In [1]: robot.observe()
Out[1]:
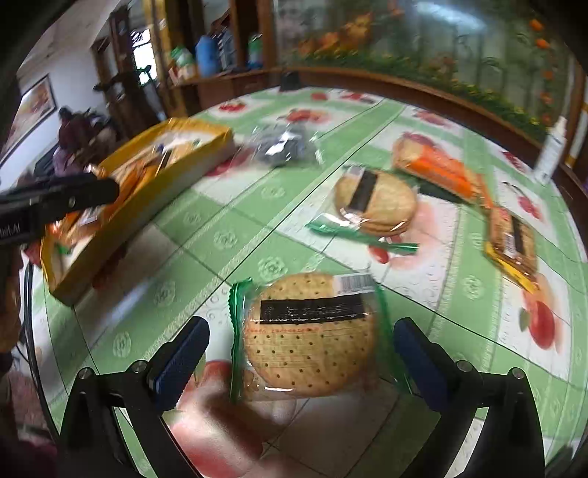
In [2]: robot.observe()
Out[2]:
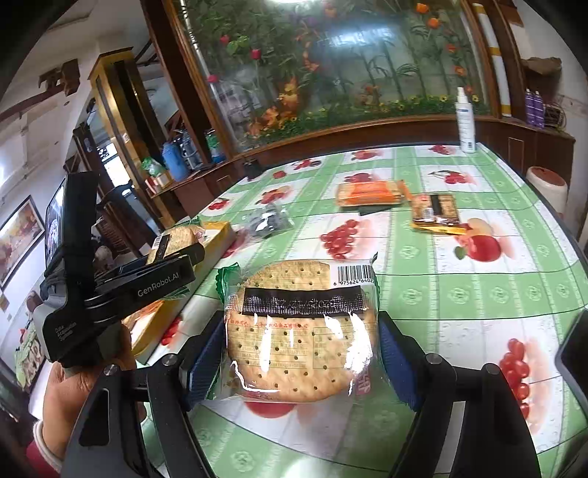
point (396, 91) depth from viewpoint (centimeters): 95.7
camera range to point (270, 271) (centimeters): 11.9
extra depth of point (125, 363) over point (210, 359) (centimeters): 3.7
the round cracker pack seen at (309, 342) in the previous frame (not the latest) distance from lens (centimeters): 11.2
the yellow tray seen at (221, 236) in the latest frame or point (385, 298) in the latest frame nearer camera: point (385, 298) in the latest frame
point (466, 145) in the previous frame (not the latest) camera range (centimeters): 30.1
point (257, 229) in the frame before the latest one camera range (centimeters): 18.7
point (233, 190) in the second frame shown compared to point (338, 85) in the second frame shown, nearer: point (233, 190) in the second frame shown
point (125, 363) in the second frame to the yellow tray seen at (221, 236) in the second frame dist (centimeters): 28.6
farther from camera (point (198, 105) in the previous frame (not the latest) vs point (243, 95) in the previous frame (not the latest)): point (198, 105) in the previous frame (not the latest)
